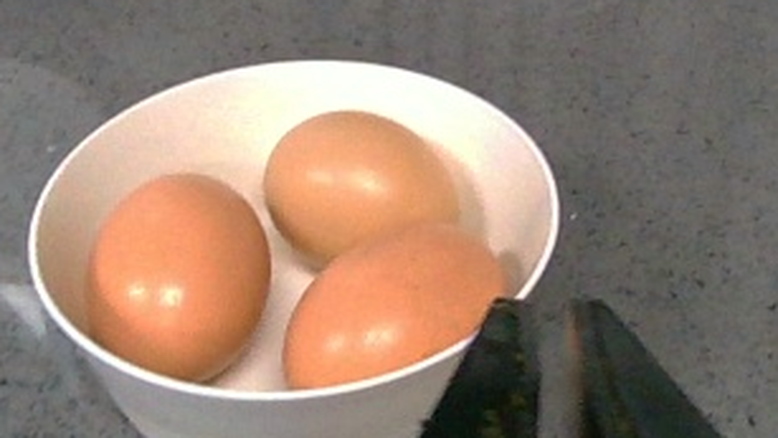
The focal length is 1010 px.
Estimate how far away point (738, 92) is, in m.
0.36
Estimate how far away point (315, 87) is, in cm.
27.9
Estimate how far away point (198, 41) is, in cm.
38.7
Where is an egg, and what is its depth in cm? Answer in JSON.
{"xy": [181, 272], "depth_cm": 22.2}
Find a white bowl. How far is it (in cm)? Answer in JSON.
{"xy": [236, 429], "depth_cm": 19.3}
